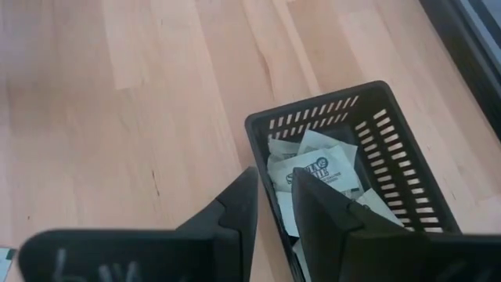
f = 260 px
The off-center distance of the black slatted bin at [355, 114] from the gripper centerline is 3 inches right.
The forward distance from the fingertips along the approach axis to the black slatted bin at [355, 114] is 5 inches.
